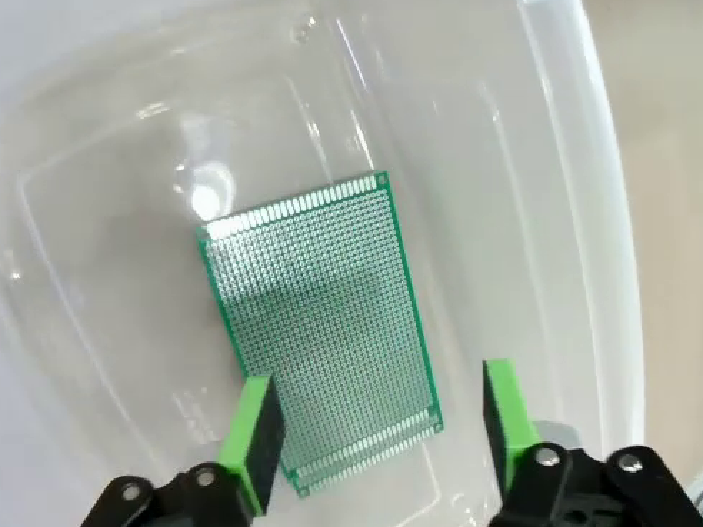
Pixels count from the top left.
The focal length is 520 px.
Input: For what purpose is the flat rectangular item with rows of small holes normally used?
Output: It is normally used for mounting and soldering electronic components to build prototype circuits.
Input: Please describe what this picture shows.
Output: The picture shows a green perforated circuit board lying in a translucent plastic container, with the two black and bright green fingers of an open gripper visible at the bottom.
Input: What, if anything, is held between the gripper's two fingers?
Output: The gripper's fingers are open and are not holding anything between them.
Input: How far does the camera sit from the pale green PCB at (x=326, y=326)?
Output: ~219 millimetres
